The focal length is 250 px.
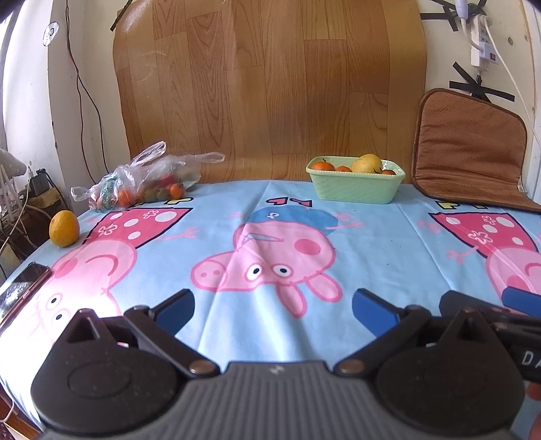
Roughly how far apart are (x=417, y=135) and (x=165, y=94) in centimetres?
60.9

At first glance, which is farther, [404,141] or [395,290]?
[404,141]

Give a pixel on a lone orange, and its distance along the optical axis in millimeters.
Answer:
(63, 227), 311 millimeters

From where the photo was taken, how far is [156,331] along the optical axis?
2.94 inches

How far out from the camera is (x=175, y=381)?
5.1cm

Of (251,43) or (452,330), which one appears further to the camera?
(251,43)

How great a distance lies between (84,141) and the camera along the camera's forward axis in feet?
1.813

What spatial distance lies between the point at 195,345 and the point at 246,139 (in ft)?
1.590

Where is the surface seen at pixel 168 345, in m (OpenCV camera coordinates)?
(-0.034, 0.035, 0.068)

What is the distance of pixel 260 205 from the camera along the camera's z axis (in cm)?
41.5

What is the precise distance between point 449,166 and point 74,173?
3.275 feet

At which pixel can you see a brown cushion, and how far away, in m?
(470, 149), 0.450 m

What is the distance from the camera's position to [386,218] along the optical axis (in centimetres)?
34.6

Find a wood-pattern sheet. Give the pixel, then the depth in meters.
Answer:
(271, 85), 0.475 meters

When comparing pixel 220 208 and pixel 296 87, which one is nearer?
pixel 220 208

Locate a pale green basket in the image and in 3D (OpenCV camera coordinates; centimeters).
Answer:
(355, 191), at (12.9, -6.7, 39.5)

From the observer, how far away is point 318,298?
219 mm

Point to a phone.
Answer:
(20,288)

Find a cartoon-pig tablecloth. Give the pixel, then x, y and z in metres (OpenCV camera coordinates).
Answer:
(271, 244), at (-0.007, 0.014, 0.304)

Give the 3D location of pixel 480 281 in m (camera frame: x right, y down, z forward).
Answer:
(0.223, 0.053, 0.205)

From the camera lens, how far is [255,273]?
0.247 meters

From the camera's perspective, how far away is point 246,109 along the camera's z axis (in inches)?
20.30

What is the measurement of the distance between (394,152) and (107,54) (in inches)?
31.94
